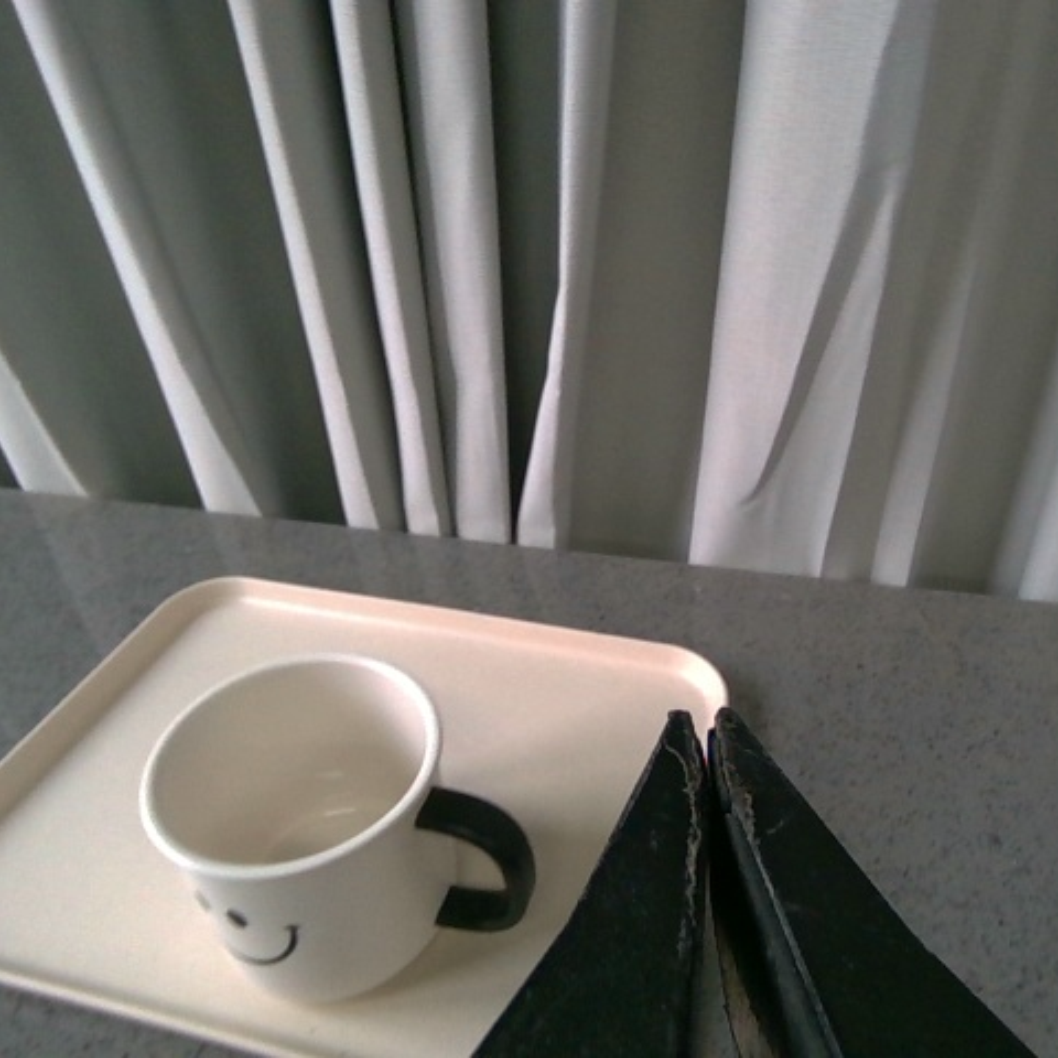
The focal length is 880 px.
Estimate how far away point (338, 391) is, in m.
0.486
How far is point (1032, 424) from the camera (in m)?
0.455
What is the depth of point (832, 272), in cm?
37.4
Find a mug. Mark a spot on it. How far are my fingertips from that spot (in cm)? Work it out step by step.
Where the fingertips would meet: at (702, 736), depth ≈ 10.0 cm
Mug: at (303, 814), depth ≈ 35.5 cm
Ahead = object depth - fingertip depth = 35.5 - 10.0 = 25.5 cm
Right of the fingertips ≈ -14.2 cm
Down from the fingertips ≈ 8.9 cm
Total distance = √(ahead² + right² + down²) = √(25.5² + (-14.2)² + 8.9²) = 30.5 cm
